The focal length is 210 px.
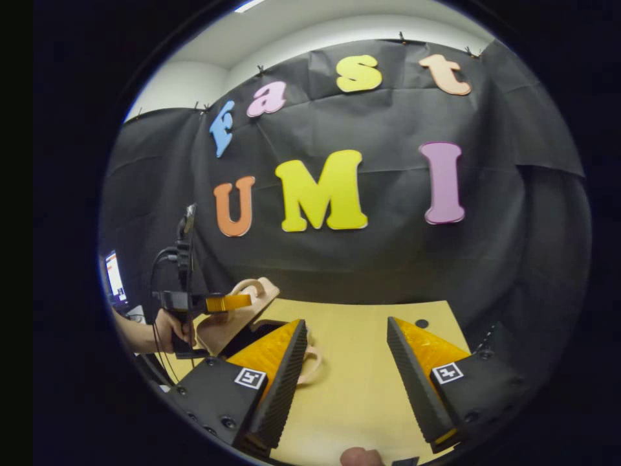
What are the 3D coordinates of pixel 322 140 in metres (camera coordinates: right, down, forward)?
(0.037, -0.433, 0.803)

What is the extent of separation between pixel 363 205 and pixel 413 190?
201mm

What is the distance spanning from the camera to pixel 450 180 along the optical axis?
2.094 feet

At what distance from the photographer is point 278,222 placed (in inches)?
37.77

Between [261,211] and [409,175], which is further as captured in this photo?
[261,211]

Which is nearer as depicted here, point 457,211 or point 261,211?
point 457,211

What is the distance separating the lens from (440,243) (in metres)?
0.712

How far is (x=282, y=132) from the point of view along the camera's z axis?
2.836 feet

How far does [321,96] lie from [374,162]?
438 mm

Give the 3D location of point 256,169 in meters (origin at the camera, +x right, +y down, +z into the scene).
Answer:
(-0.267, -0.349, 0.972)

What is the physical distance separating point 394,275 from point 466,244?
0.337 meters

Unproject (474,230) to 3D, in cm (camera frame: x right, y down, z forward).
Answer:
(63.9, -3.1, 65.7)

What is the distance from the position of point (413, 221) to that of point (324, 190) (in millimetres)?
371

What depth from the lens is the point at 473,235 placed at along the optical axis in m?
0.662

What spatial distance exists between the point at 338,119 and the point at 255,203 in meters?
0.568

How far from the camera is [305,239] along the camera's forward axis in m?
0.915

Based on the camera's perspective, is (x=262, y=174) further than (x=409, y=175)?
Yes

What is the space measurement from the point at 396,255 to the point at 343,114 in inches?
27.27

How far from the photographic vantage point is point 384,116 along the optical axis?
0.687 m

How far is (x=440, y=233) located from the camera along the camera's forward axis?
70.5 centimetres

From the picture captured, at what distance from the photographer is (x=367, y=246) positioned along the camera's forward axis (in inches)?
32.04
